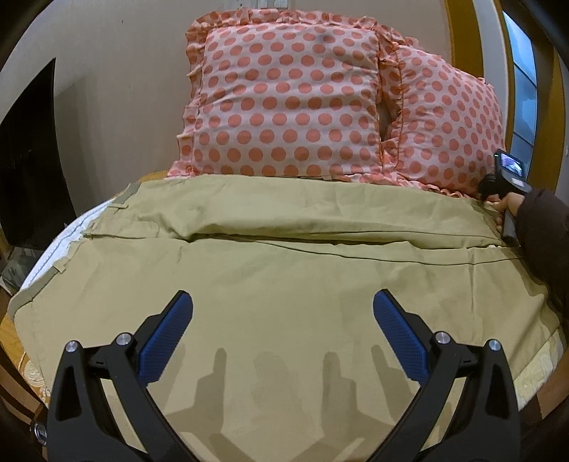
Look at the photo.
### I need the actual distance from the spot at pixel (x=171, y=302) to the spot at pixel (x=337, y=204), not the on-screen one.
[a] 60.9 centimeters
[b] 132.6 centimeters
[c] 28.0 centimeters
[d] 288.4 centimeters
[c] 28.0 centimeters

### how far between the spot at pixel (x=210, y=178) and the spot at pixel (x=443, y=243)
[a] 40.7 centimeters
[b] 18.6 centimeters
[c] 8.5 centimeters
[a] 40.7 centimeters

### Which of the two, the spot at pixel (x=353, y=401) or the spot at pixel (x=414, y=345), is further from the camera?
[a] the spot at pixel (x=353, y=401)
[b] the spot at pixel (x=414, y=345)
[a] the spot at pixel (x=353, y=401)

